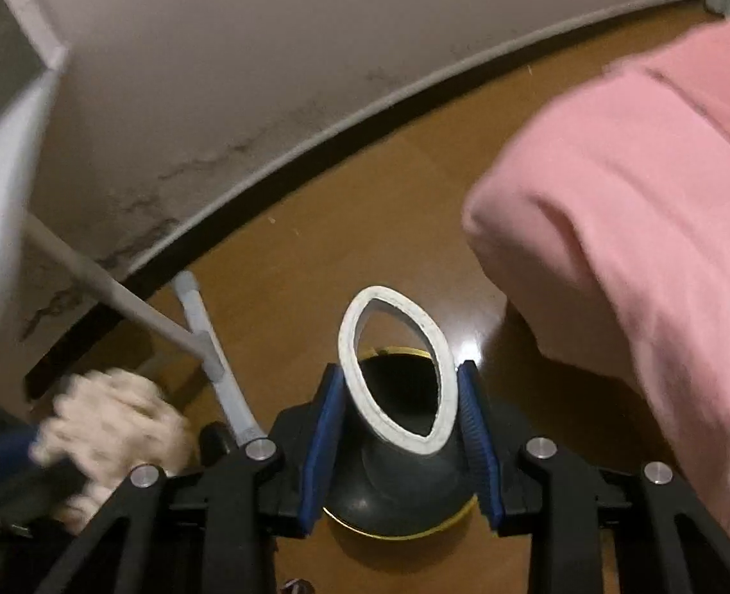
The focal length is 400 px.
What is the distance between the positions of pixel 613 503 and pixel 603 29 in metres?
1.728

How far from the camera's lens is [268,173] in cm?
93.7

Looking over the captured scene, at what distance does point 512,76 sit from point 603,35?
57.4cm

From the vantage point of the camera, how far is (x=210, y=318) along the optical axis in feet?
2.987

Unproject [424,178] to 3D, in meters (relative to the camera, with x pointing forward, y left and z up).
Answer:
(0.952, -0.146, 0.296)

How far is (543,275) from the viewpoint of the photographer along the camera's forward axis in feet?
1.125

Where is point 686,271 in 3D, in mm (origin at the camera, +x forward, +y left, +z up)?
(260, -279, 19)

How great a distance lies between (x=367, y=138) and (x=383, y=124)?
0.059 m

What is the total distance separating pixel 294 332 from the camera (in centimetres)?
84.2

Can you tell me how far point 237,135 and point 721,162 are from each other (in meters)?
0.908

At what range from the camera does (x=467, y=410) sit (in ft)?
0.337

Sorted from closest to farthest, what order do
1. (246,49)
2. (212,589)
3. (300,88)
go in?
(212,589)
(246,49)
(300,88)

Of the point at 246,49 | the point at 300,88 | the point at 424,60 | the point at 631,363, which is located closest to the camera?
the point at 631,363

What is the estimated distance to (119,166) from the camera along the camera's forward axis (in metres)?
0.694

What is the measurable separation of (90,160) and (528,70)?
1.294m

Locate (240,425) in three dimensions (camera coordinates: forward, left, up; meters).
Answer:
(0.743, 0.254, -0.259)

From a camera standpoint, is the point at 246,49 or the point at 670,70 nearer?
the point at 670,70

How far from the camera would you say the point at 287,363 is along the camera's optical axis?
81.4cm

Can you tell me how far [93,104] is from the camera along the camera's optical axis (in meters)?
0.558

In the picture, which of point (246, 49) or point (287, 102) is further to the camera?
point (287, 102)

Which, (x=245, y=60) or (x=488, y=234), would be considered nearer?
(x=488, y=234)

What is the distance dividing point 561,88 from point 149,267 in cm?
133.1

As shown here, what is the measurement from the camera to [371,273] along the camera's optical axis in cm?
86.3
